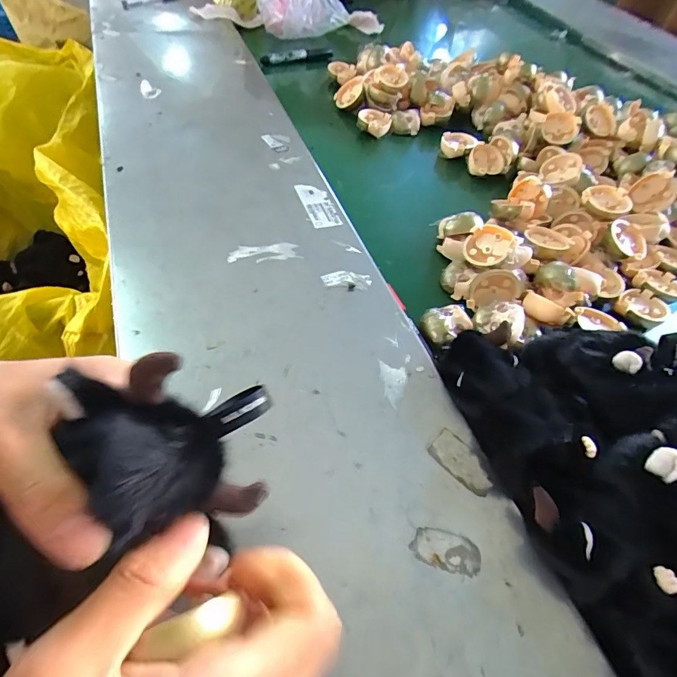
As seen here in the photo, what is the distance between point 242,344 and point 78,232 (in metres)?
0.398

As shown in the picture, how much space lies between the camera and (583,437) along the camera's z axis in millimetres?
271

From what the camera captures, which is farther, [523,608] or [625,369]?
[625,369]

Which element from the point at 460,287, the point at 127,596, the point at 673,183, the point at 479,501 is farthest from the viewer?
the point at 673,183

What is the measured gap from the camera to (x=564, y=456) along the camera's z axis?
27.3cm

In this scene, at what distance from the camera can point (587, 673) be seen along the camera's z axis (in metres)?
0.230

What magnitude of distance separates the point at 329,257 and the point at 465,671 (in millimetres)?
330

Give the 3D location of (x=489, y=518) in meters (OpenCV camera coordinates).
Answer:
(0.100, 0.119, 0.278)

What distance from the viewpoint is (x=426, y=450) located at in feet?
1.001

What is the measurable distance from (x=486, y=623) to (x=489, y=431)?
11.8cm

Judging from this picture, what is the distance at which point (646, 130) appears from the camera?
59.5 centimetres

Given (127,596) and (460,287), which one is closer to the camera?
(127,596)

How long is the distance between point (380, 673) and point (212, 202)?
0.445 meters

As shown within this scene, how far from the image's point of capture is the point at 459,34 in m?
1.294

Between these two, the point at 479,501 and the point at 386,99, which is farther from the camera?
the point at 386,99

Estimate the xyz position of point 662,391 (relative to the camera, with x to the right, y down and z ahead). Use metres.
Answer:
(0.223, 0.036, 0.290)

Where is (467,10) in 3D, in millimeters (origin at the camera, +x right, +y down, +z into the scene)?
(369, -943, 1206)

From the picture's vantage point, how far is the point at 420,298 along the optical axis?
448 millimetres

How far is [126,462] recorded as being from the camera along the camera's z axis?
0.145 metres

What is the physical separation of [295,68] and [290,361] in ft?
2.098

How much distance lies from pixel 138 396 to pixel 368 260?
29.7 cm

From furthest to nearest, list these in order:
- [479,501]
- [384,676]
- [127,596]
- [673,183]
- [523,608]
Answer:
[673,183] → [479,501] → [523,608] → [384,676] → [127,596]

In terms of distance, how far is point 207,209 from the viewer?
0.464 m
